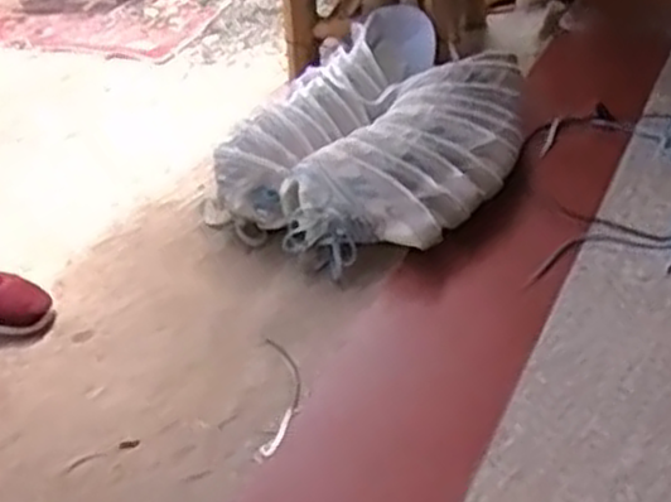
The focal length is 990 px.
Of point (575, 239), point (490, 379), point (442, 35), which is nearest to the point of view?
point (490, 379)

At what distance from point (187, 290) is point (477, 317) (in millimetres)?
405

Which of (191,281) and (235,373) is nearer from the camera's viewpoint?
(235,373)

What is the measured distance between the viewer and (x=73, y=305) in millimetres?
1366

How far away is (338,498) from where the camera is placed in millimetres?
1065

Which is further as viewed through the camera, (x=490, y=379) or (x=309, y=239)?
(x=309, y=239)

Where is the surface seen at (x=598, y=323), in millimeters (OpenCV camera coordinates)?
(334, 92, 1248)

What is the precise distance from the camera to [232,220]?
146.2 centimetres

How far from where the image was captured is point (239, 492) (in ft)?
3.582

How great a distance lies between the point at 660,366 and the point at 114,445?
2.159ft

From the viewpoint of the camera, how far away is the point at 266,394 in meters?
1.196

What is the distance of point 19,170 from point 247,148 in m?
0.522

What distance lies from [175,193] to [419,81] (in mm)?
445

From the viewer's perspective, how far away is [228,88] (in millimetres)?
1889

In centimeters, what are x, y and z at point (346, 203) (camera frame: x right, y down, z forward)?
(1.5, -6.3, 132.6)

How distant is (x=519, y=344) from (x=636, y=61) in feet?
2.416

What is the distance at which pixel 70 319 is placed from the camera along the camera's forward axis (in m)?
1.349

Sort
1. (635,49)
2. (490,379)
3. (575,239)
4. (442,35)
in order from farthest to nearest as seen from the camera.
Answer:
(635,49) > (442,35) > (575,239) > (490,379)

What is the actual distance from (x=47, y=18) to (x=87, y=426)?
1.229m

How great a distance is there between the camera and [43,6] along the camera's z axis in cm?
219.3

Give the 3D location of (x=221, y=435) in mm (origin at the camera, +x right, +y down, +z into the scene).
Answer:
(-132, 214, 1157)

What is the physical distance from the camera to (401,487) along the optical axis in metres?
1.069

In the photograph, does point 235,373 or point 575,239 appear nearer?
point 235,373
